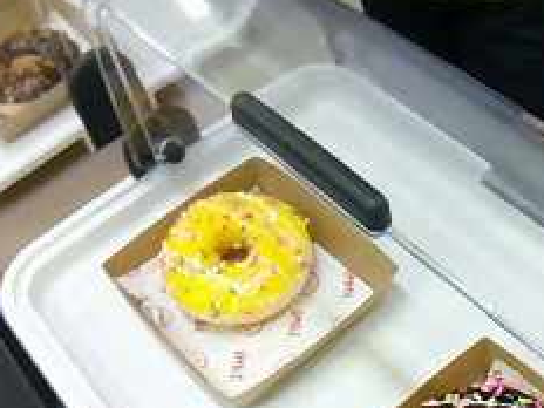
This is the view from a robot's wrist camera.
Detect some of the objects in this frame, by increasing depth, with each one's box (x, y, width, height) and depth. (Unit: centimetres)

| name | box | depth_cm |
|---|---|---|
| yellow frosted donut | [162, 192, 150, 134] | 52.6 |
| brown cardboard box | [103, 157, 293, 249] | 53.4 |

